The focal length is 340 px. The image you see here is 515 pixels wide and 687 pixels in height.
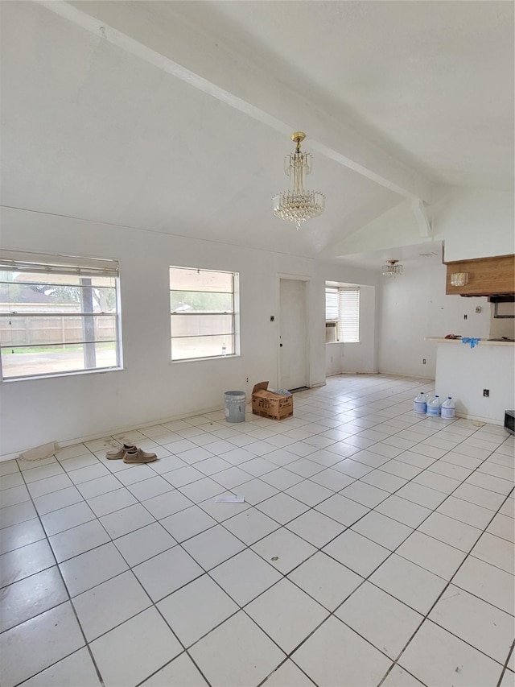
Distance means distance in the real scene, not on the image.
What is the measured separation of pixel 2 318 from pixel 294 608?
141 inches

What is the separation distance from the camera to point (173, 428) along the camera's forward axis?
4.43m

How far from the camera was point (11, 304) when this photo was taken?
3.46 meters

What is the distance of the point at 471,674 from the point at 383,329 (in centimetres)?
736

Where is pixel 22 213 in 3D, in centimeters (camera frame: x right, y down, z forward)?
(-233, -129, 337)

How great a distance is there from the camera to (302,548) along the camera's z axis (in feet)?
7.04

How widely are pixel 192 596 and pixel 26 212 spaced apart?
3.65 meters

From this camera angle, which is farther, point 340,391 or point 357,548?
point 340,391

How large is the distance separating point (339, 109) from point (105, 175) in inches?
86.8

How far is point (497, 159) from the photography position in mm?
3197

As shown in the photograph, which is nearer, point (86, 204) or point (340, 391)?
point (86, 204)

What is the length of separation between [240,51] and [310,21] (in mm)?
602

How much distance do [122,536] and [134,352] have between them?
7.82 feet

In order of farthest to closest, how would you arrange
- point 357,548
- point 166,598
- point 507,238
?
point 507,238, point 357,548, point 166,598

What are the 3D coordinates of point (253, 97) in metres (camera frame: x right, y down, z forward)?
(-0.03, -1.70, 2.35)

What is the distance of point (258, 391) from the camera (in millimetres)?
5055

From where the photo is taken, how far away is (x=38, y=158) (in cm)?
288

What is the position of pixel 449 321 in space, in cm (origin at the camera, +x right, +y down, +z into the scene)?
(395, -45, 700)

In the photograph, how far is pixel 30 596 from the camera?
5.95 feet

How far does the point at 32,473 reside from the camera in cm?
318

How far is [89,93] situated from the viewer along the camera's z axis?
2.42 m

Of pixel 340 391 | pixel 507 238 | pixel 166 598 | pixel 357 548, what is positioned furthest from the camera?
pixel 340 391

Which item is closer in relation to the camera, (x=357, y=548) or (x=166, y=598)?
(x=166, y=598)
